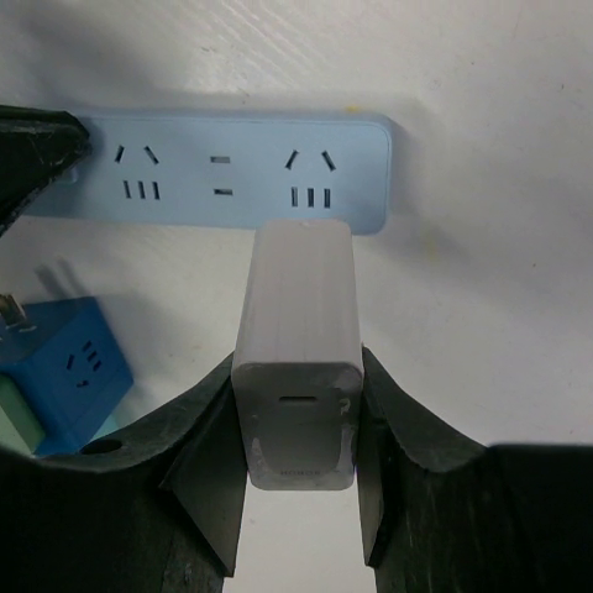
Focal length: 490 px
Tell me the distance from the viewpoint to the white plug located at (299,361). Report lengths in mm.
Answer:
~102 mm
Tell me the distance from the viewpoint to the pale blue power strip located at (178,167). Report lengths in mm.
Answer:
~187 mm
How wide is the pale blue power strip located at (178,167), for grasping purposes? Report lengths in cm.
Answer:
~4.3 cm
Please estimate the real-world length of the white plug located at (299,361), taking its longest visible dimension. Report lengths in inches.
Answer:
~2.9 in
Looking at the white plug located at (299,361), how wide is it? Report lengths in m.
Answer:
~0.027 m
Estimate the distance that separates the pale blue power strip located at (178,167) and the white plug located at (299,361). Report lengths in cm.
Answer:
~11.7 cm
